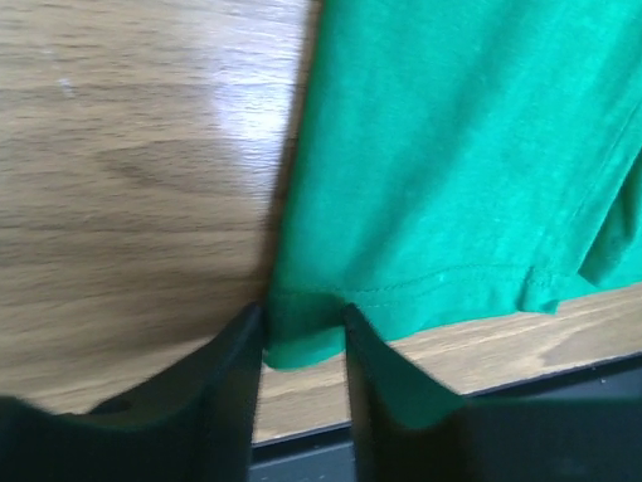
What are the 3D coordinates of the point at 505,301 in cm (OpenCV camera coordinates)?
(7.4, 2.4, 19.6)

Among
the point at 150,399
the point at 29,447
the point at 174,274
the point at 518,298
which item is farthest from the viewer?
the point at 518,298

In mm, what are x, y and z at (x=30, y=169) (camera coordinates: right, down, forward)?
(-63, -15, 106)

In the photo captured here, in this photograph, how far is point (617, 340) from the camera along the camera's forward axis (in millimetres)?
270

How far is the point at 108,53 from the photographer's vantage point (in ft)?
0.33

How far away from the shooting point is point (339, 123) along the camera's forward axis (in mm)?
127

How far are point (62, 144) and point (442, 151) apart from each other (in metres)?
0.10

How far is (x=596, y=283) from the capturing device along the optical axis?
0.21m

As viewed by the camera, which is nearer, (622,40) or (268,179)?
(268,179)

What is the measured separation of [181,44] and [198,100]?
0.040 ft

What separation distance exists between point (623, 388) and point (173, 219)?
0.31 m

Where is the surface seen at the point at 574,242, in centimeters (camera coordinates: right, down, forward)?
(10.1, 0.0, 19.4)

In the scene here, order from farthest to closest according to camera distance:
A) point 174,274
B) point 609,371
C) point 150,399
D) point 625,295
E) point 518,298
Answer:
1. point 609,371
2. point 625,295
3. point 518,298
4. point 174,274
5. point 150,399

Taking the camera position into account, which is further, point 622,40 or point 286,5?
point 622,40

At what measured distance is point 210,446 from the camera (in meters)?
0.07

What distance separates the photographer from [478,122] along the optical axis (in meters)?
0.14

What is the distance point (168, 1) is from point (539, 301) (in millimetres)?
177

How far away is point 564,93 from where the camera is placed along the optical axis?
0.16m

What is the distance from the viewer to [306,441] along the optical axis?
19.7 cm

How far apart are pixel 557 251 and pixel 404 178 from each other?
8.9 cm

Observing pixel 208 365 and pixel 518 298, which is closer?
pixel 208 365

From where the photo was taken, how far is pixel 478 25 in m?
0.13

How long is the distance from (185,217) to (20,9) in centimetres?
5.5
